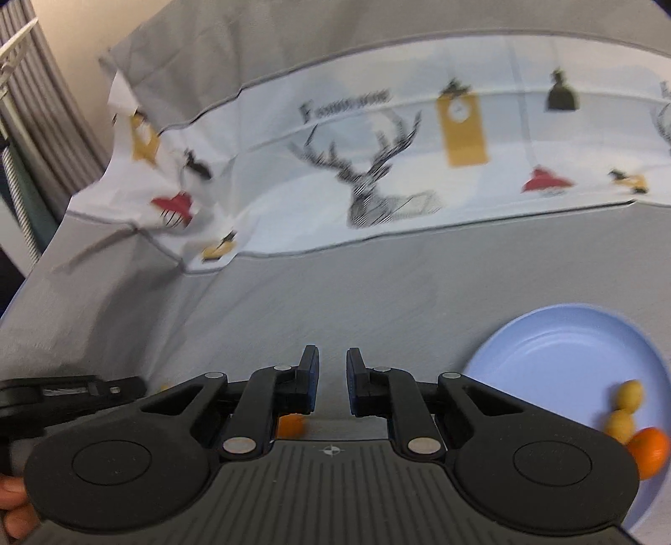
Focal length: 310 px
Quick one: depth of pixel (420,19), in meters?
0.295m
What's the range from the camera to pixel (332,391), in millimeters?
255mm
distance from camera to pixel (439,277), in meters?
0.299m
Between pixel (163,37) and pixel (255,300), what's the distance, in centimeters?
47.8cm
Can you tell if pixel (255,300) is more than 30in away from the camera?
no
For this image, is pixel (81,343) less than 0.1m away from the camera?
no
